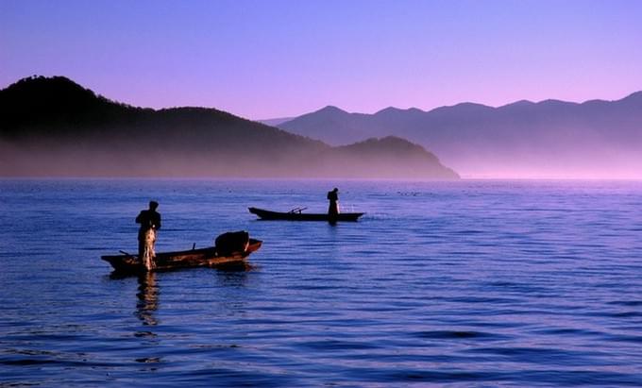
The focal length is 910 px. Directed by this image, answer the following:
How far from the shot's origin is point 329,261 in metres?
36.8

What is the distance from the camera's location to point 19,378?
14.9 m

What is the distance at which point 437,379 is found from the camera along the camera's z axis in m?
15.0

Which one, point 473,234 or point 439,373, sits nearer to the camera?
point 439,373

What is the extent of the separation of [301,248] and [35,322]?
24.6 m

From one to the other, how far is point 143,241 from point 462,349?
15403mm

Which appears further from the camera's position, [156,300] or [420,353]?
[156,300]

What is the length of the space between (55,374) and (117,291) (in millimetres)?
11515

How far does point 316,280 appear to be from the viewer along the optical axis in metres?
29.4

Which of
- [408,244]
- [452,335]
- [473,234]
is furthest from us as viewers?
[473,234]

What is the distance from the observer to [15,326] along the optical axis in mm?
20031

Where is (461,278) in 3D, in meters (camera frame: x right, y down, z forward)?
(4.62, 2.80, 29.91)

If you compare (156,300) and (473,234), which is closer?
(156,300)

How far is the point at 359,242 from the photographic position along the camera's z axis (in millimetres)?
48844

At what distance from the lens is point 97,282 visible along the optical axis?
95.0 ft

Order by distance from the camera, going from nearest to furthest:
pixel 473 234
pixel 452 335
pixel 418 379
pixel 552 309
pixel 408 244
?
1. pixel 418 379
2. pixel 452 335
3. pixel 552 309
4. pixel 408 244
5. pixel 473 234

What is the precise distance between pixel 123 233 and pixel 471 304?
125 ft

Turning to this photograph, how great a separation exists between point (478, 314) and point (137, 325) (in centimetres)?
805

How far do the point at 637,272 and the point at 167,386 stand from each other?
22.5 m

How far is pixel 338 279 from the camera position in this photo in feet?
97.6

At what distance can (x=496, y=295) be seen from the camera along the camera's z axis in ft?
83.6

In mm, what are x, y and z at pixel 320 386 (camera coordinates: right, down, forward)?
(-8, 3078, 14516)

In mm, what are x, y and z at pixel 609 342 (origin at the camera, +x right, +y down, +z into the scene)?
(5821, 2991, 18328)
